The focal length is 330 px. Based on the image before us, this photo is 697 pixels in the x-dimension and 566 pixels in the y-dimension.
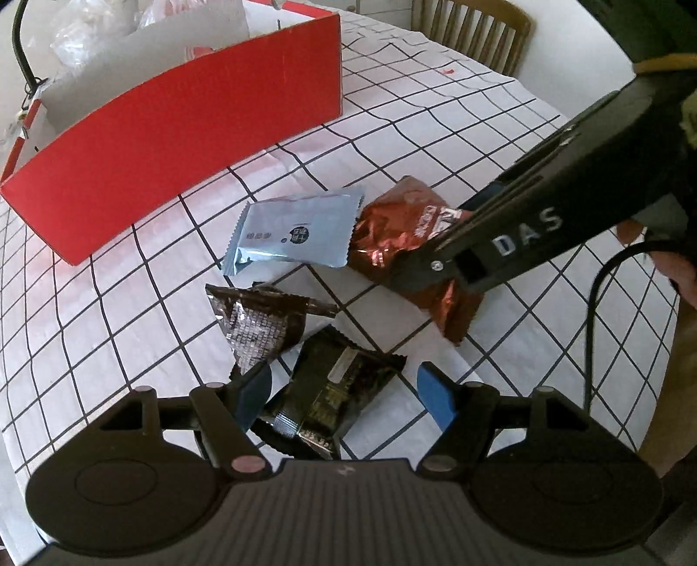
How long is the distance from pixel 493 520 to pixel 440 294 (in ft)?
0.405

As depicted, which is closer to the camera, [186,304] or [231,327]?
[231,327]

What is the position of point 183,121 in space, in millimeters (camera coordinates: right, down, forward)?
(-112, -116, 183)

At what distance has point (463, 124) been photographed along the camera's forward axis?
276 millimetres

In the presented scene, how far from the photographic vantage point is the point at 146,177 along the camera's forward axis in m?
0.199

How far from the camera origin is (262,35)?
161 mm

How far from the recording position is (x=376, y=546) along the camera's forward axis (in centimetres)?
3.9

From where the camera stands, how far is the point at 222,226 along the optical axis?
0.720 feet

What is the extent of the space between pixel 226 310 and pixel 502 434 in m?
0.161

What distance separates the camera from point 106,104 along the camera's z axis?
0.433 ft

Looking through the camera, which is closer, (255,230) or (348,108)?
(255,230)

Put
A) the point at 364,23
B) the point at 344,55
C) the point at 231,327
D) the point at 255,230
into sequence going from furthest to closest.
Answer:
the point at 364,23, the point at 344,55, the point at 255,230, the point at 231,327

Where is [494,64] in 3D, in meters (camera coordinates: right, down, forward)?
(0.471, -0.714, 0.767)

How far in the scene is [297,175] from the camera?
9.48 inches

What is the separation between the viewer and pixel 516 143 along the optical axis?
0.878 feet

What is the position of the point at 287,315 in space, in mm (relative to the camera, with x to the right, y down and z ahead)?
(-27, 12, 152)

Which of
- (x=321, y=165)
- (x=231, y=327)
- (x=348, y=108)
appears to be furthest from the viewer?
(x=348, y=108)

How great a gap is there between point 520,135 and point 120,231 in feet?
1.266

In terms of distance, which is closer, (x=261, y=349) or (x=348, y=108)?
(x=261, y=349)

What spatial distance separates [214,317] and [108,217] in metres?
0.127

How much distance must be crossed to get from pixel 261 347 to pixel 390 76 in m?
0.336

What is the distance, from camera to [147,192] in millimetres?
211

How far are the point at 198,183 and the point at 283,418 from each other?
20.1 centimetres
